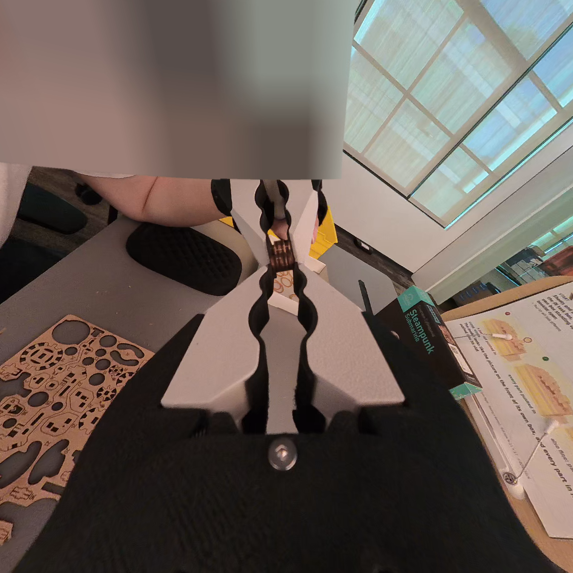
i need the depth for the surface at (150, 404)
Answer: ~64 mm
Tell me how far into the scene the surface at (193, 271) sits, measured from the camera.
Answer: ~393 mm
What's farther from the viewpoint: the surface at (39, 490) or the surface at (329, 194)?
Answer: the surface at (329, 194)
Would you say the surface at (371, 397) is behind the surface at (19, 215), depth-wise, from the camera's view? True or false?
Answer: false
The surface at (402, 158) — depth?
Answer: ~2691 mm
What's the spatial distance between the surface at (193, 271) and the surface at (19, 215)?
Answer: ~348 mm
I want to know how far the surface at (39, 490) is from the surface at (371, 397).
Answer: ~278 mm
